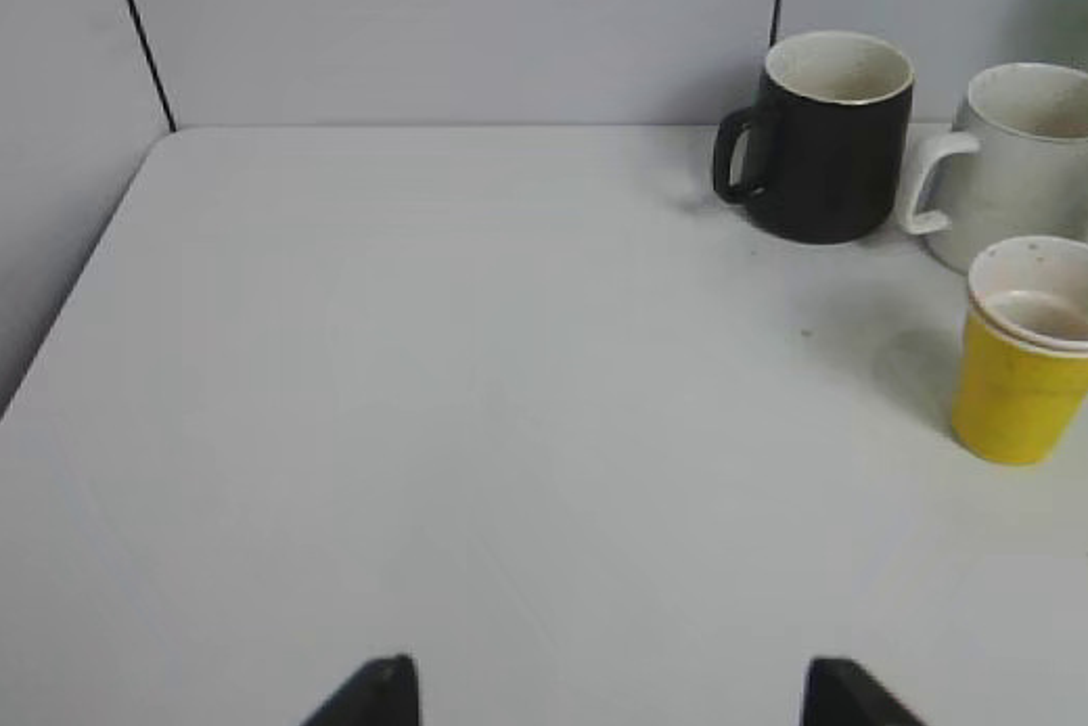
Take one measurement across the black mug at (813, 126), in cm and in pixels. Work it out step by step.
True span ≈ 11.6 cm
Edge pixels: (791, 239), (832, 32)
Span in pixels = √((832 - 791)² + (239 - 32)²) = 211 px
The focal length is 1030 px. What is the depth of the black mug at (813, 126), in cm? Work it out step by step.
Distance = focal length · true span / span in pixels = 1030 · 11.6 / 211 = 56.6 cm
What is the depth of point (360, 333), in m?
0.531
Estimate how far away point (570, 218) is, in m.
0.603
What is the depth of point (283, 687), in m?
0.390
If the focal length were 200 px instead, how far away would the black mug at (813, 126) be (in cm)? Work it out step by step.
Distance = focal length · true span / span in pixels = 200 · 11.6 / 211 = 11.0 cm
